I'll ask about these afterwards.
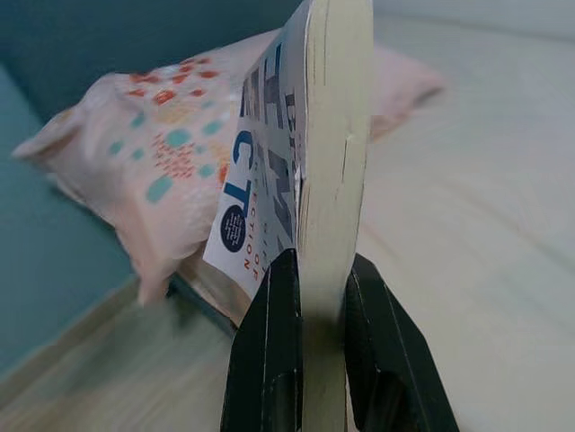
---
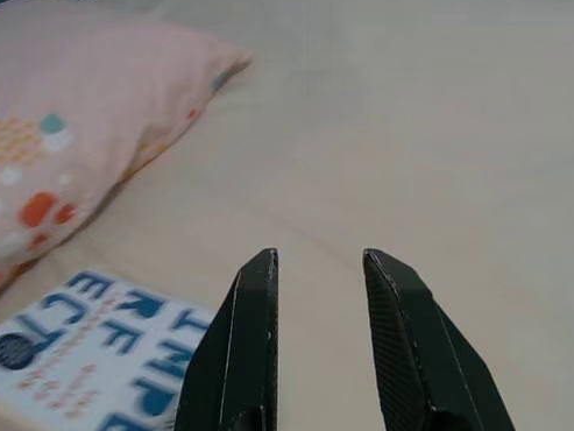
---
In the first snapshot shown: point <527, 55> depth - 80.5 centimetres
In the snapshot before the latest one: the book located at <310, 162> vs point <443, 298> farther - point <443, 298>
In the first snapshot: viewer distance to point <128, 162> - 50.5 centimetres
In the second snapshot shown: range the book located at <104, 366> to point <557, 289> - 39.7 centimetres
